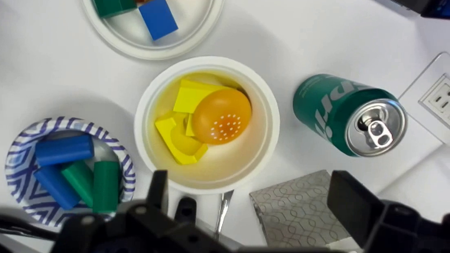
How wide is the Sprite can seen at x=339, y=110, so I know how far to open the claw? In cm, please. 6 centimetres
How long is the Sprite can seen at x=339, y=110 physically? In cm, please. 12 centimetres
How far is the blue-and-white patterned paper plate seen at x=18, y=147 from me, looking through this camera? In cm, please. 33 centimetres
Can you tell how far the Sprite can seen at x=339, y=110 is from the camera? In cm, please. 26 centimetres
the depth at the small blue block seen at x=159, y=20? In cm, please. 27 centimetres
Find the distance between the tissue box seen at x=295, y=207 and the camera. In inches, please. 14 inches
